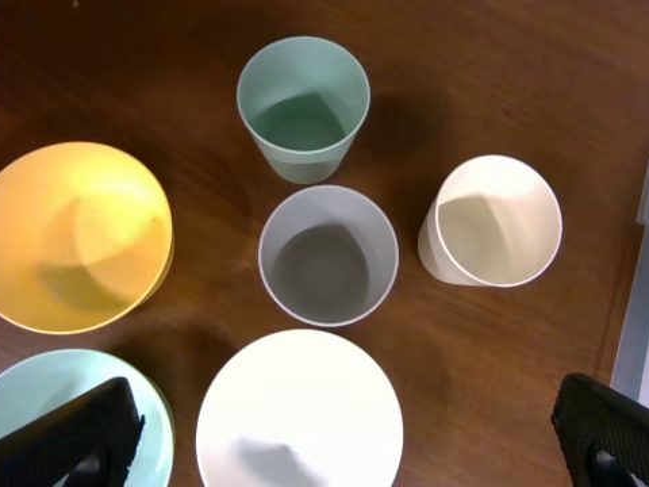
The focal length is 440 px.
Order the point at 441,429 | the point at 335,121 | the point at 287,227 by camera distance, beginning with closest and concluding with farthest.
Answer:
the point at 287,227
the point at 441,429
the point at 335,121

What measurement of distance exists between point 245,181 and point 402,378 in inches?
7.23

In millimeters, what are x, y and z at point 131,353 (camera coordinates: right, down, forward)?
(-131, 75, 306)

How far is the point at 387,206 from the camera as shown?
333 millimetres

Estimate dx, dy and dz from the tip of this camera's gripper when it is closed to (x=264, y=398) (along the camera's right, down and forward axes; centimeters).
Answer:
(-4.5, 6.9, 19.9)

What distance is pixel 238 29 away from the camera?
0.362 metres

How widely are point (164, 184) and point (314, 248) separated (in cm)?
12.2

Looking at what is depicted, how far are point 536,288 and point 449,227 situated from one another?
81 mm

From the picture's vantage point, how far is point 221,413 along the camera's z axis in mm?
272

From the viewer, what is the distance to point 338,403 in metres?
0.293

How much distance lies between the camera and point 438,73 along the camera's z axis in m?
0.359

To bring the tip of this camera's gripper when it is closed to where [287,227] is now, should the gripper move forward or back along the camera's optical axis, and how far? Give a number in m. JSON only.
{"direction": "forward", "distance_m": 0.182}

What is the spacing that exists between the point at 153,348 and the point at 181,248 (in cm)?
7.2

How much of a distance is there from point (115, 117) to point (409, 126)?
0.743ft

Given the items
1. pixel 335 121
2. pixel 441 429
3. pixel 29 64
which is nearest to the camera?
pixel 441 429

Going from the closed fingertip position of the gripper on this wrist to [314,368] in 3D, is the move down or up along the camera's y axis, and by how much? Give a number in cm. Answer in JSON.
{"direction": "down", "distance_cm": 4.8}

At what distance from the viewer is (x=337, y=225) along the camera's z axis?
29.8 centimetres

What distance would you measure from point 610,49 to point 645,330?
0.801 ft

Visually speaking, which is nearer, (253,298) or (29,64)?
(253,298)

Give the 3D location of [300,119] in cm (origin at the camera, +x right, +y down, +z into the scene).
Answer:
(-1.8, -9.4, 33.5)

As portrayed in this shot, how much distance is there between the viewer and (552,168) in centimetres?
34.4

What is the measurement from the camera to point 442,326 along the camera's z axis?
12.39 inches

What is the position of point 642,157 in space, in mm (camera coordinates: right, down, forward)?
(266, -72, 348)

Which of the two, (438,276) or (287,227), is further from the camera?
(438,276)

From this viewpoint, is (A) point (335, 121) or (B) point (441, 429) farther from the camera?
(A) point (335, 121)

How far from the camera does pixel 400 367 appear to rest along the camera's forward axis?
30.8cm

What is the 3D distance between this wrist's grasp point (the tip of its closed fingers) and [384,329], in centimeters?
22.4
